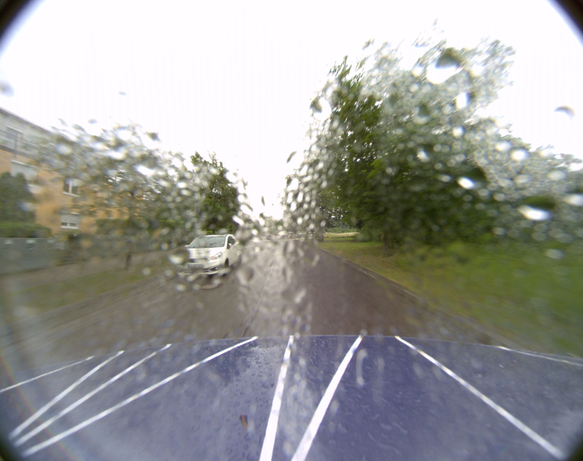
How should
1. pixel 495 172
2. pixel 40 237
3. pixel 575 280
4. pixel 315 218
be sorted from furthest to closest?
pixel 315 218 > pixel 40 237 > pixel 495 172 > pixel 575 280

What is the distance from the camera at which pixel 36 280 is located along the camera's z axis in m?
7.13

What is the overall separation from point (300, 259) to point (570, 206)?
37.5 ft

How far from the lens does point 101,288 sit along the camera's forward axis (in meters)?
5.50

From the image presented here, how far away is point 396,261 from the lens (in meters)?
7.27

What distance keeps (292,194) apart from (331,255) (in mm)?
10969

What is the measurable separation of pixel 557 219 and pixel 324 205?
14.9m

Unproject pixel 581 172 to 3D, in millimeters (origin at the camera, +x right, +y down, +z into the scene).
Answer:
(11710, -2442, 8308)

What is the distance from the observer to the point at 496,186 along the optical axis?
18.4 ft

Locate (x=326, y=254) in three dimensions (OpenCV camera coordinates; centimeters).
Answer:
(221, 136, 1315)

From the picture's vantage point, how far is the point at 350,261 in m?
9.55

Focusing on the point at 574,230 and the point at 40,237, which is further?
the point at 40,237

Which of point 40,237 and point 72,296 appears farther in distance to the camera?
point 40,237

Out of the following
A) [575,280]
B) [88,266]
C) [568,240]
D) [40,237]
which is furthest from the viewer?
[88,266]

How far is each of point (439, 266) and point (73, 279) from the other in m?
12.4

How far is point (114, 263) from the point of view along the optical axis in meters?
10.4

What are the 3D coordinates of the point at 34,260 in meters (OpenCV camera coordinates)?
(-10.27, 1.10, 8.14)

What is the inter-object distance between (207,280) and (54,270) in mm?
7221

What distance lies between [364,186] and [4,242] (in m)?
13.3

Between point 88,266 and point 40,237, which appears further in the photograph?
point 88,266

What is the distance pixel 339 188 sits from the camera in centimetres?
1158

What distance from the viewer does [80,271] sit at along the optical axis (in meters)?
8.55

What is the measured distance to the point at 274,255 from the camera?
542 inches
